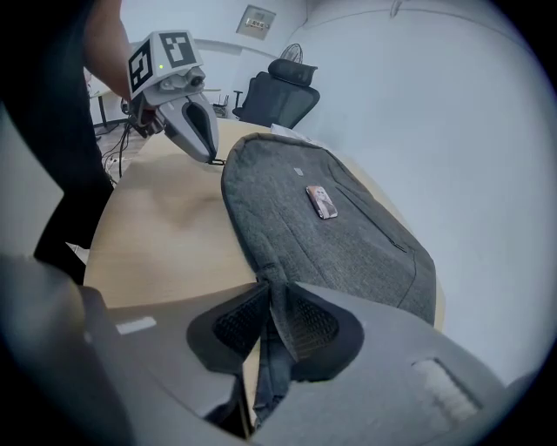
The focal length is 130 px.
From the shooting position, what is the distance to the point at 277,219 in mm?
189

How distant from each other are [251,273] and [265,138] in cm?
28.3

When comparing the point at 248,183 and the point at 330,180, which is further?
the point at 330,180

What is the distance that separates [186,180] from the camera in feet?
0.623

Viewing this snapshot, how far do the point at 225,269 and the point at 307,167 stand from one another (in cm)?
26.8

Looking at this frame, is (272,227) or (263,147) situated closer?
(272,227)

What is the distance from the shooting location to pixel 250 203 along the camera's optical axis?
0.637 feet

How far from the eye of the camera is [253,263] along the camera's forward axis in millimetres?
150

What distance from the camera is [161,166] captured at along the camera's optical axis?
0.611 feet

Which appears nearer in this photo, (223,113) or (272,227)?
(272,227)

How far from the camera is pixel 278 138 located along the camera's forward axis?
0.955 ft

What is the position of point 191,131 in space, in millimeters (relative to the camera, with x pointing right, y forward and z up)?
(-117, 140, 118)

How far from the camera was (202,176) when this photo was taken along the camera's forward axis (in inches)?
8.19

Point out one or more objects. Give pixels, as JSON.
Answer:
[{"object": "bag", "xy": [348, 235]}]

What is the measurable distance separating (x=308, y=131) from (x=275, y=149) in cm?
110.8

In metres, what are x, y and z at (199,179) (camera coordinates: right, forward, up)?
(-0.135, 0.202, 0.066)

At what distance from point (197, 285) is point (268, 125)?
0.962 metres

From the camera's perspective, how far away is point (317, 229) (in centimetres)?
18.3
